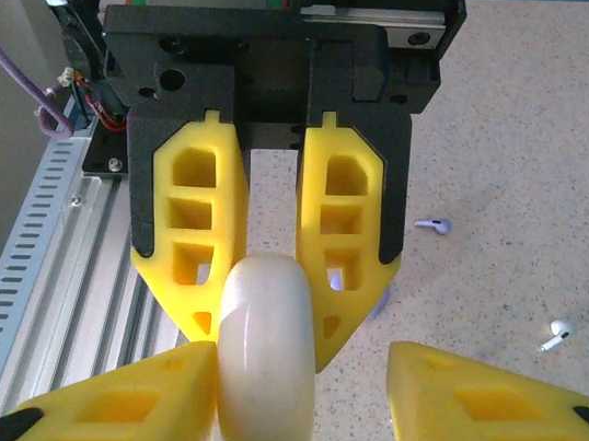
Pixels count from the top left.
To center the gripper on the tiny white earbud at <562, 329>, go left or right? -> right
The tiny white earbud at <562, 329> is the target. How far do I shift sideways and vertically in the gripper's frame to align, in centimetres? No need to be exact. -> right by 21 cm / down by 17 cm
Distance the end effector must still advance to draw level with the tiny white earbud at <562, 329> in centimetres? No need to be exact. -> 20 cm
